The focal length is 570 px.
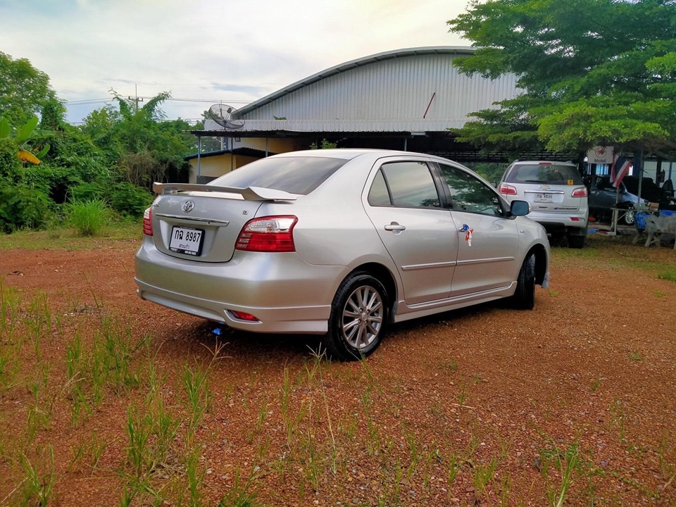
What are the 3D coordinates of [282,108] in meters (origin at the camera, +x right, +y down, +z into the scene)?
(-2.98, -7.71, 30.61)

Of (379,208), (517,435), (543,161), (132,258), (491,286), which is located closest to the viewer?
(517,435)

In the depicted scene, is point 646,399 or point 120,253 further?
point 120,253

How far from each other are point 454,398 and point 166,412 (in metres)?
1.72

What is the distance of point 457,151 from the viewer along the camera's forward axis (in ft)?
79.7

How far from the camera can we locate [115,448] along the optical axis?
2.77 m

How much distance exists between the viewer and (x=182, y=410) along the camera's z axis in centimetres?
321

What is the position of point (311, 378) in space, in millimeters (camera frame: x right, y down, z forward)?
(-157, 743, 3414)

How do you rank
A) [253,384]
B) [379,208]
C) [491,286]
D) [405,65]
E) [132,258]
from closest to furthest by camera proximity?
[253,384], [379,208], [491,286], [132,258], [405,65]

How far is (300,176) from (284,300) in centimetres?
110

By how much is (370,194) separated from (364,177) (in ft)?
0.47

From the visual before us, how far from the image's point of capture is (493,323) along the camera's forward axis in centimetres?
549

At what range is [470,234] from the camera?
5.13m

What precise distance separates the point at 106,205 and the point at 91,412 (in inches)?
518

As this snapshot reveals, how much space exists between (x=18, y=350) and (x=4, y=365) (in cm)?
38

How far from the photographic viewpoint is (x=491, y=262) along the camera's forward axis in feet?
17.8

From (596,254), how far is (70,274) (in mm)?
9374

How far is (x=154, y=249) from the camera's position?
426 centimetres

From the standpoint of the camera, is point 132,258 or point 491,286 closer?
point 491,286

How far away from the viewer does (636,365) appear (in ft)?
14.3

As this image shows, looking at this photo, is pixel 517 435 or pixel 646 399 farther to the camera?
pixel 646 399

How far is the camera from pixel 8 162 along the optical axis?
554 inches

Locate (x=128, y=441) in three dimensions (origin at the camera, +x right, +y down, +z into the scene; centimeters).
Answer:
(-103, 92, 282)
